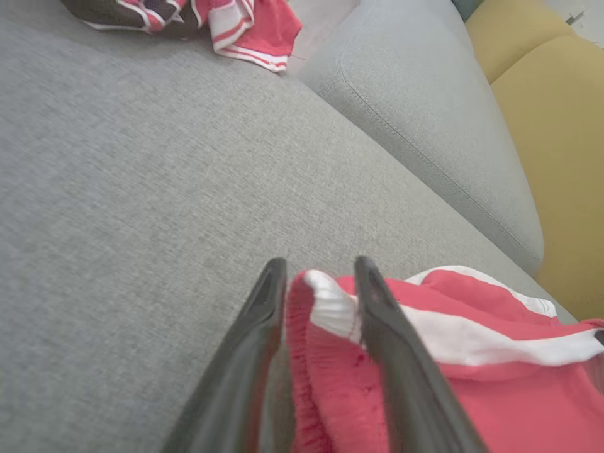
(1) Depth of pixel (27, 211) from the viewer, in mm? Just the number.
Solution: 108
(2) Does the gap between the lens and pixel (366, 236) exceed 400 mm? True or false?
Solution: False.
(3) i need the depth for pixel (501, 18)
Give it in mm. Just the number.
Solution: 1566
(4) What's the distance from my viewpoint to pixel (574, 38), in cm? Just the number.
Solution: 102.0
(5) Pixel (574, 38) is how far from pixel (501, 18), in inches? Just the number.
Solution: 27.7
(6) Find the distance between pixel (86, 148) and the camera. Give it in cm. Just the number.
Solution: 13.1
